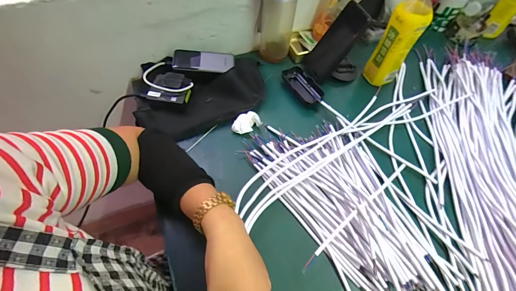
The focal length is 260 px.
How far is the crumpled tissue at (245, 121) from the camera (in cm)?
51.7
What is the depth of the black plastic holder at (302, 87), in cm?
57.7
